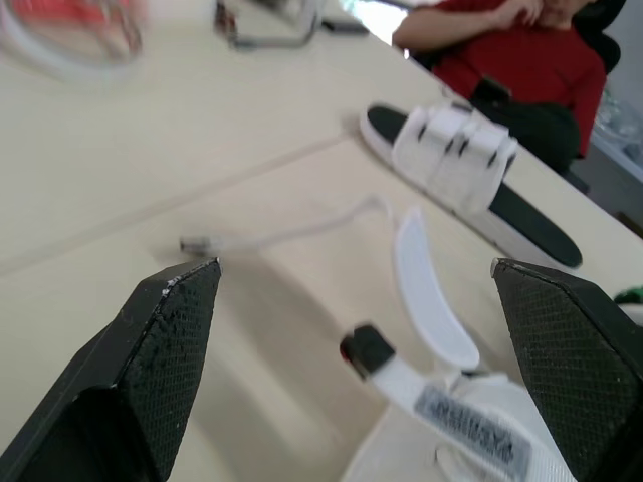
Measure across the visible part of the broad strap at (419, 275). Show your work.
True size ≈ 6.5 cm
Edge pixels: (399, 226), (457, 368)
Size in the image = √((457 - 399)² + (368 - 226)²) = 153 px
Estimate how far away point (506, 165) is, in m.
0.367
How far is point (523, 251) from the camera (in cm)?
37.6
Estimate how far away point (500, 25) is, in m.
1.039
